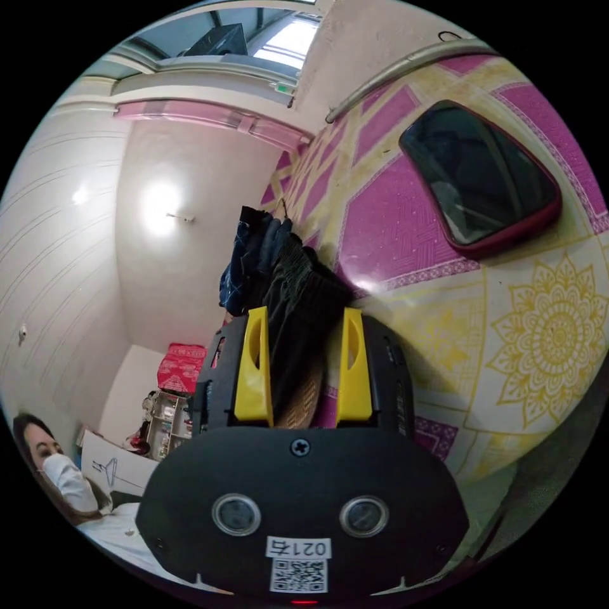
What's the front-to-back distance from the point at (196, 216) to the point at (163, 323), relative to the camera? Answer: Roughly 0.89 meters
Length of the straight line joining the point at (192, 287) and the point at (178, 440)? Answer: Roughly 2.45 meters
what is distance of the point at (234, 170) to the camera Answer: Roughly 1.49 meters
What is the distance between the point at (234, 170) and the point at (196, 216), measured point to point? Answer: Roughly 0.68 meters
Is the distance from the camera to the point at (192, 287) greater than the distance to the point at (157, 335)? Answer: No
